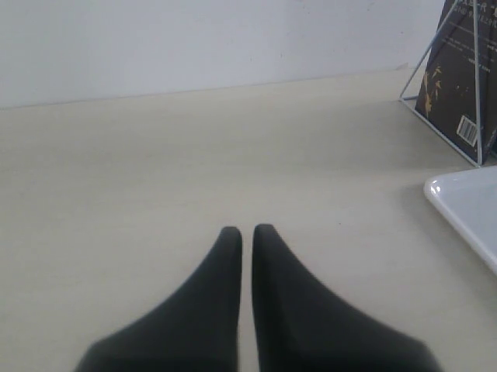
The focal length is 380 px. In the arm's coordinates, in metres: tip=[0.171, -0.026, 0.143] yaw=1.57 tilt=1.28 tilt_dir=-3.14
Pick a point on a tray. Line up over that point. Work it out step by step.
Tray: at (466, 206)
Going straight down, the gripper lands: below the image
Error right in the image ≈ 0.213 m
Error up in the image ≈ 0.209 m
Image right, in the arm's axes = (cos(yaw), sin(yaw)) = (cos(1.57), sin(1.57)) = (0.001, 1.000)
Image up, in the arm's axes = (-sin(yaw), cos(yaw)) = (-1.000, 0.001)
Move = error right × image right + error up × image up = 0.213 × (0.001, 1.000) + 0.209 × (-1.000, 0.001) = (-0.209, 0.213) m
New position = tip + move = (0.171, -0.026) + (-0.209, 0.213) = (-0.038, 0.187) m
Distance to move = √((-0.209)² + 0.213²) = 0.298 m
Lined up before the move (within 0.02 m)? 0.298 ≥ 0.02, so no
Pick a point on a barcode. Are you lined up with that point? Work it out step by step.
Barcode: at (467, 131)
Going straight down, the gripper lands: below the image
Error right in the image ≈ 0.260 m
Error up in the image ≈ 0.321 m
Image right, in the arm's axes = (cos(yaw), sin(yaw)) = (cos(1.57), sin(1.57)) = (0.001, 1.000)
Image up, in the arm's axes = (-sin(yaw), cos(yaw)) = (-1.000, 0.001)
Move = error right × image right + error up × image up = 0.260 × (0.001, 1.000) + 0.321 × (-1.000, 0.001) = (-0.321, 0.260) m
New position = tip + move = (0.171, -0.026) + (-0.321, 0.260) = (-0.150, 0.234) m
Distance to move = √((-0.321)² + 0.260²) = 0.413 m
Lined up (within 0.02 m)? 0.413 ≥ 0.02, so no
